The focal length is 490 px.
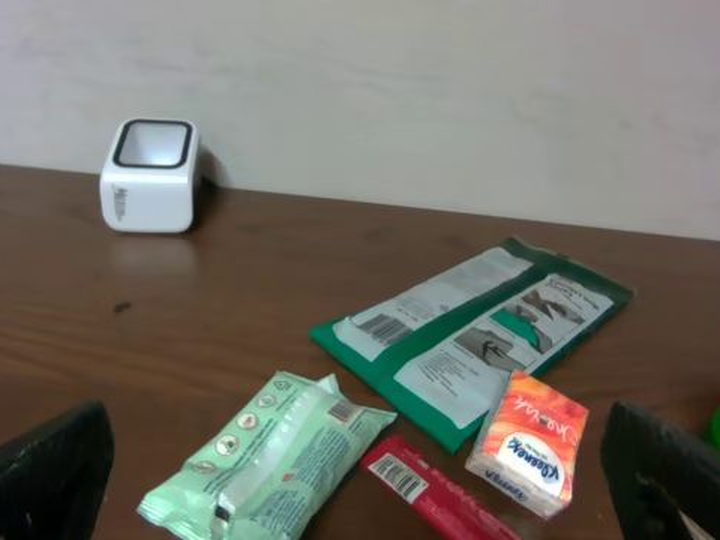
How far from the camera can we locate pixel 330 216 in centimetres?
57.7

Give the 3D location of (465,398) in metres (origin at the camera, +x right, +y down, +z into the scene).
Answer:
(0.070, 0.085, 0.324)

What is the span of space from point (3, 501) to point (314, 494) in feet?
0.64

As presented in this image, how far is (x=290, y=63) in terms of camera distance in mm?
547

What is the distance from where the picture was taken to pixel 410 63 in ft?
1.77

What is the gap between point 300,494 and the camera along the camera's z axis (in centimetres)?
24.1

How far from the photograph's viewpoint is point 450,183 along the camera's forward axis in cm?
60.6

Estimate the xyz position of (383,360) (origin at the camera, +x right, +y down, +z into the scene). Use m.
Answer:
(0.016, 0.064, 0.346)

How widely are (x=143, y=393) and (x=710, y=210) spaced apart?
2.183ft

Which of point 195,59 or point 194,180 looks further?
point 195,59

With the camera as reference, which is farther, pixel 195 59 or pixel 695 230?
pixel 695 230

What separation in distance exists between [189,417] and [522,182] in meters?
0.47

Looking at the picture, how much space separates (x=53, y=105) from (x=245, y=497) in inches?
22.15

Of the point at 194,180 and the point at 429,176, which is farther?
the point at 429,176

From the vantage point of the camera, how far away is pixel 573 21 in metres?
0.51

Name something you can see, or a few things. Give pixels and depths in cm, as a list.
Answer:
- pale green wipes pack (273, 456): 26.1 cm
- flat green package (476, 338): 37.4 cm
- red tube (438, 495): 26.8 cm
- orange tissue pack (536, 437): 27.5 cm
- white barcode scanner (149, 174): 47.5 cm

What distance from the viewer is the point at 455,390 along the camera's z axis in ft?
1.08

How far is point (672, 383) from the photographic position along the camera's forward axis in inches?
14.91
